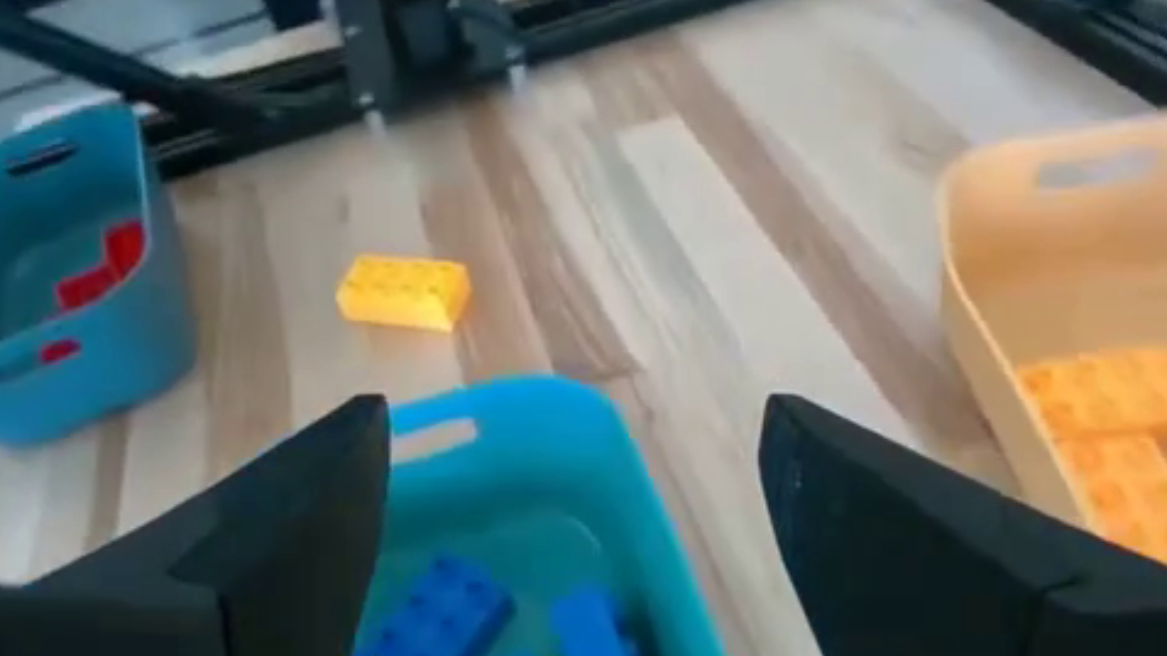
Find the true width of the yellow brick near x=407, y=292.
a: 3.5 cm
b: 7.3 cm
a
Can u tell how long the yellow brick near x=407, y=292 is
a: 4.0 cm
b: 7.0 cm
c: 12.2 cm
b
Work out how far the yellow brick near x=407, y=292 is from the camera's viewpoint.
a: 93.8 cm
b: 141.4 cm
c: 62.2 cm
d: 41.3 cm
d
